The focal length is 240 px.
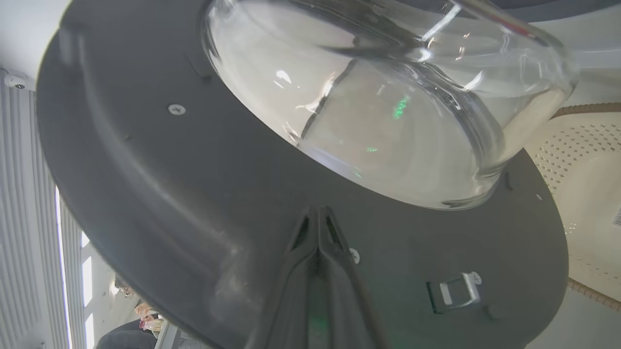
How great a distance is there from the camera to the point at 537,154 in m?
0.375

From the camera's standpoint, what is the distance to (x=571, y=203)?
37.7 cm

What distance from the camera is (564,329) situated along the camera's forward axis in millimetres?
337

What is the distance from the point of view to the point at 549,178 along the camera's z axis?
39.2 cm

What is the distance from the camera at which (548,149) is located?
36.8 centimetres
